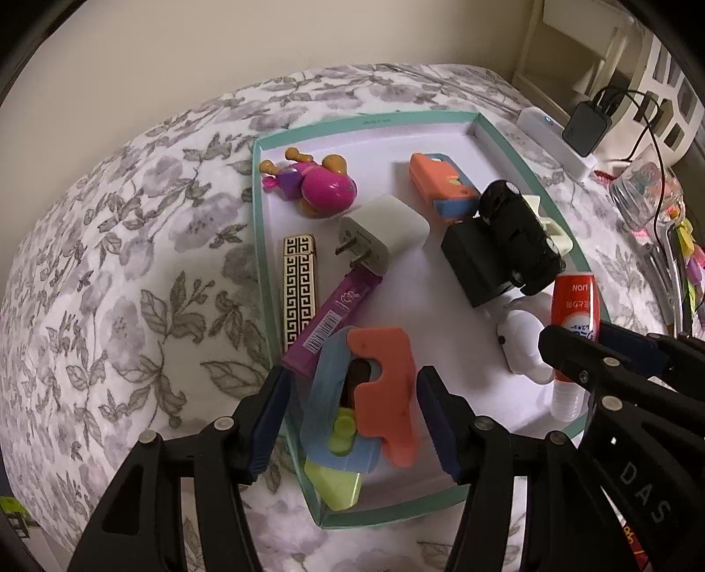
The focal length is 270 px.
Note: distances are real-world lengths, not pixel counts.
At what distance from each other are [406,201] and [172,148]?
1.023 feet

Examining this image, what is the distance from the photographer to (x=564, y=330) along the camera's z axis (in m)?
0.09

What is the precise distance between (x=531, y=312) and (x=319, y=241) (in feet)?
0.49

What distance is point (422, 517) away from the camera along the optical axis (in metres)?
0.13

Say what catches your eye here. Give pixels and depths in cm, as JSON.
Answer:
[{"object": "pink toy", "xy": [326, 189], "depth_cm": 16.9}, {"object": "teal-rimmed white tray", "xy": [260, 220], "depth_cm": 17.5}, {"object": "purple box", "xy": [335, 317], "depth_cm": 14.9}, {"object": "white plug", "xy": [388, 233], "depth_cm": 15.0}, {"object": "gold-patterned lighter", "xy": [300, 291], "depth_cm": 16.3}]

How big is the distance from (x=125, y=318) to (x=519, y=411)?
12.75 inches

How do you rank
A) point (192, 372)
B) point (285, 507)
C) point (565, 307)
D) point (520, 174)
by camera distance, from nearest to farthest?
point (565, 307), point (285, 507), point (192, 372), point (520, 174)

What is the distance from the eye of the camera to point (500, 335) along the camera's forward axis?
15.6 centimetres

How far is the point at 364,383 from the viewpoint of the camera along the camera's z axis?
4.18 inches

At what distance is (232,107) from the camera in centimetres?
28.2

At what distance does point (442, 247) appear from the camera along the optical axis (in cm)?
18.1

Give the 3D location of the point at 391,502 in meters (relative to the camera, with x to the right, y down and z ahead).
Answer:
(0.023, 0.116, 0.124)

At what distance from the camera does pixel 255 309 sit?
179 mm

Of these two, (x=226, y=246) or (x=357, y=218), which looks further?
(x=226, y=246)

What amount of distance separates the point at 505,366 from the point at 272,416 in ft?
0.48

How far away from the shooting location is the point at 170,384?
0.16 meters

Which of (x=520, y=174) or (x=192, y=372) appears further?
(x=520, y=174)

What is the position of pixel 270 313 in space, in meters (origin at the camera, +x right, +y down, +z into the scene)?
(-0.047, 0.006, 0.154)
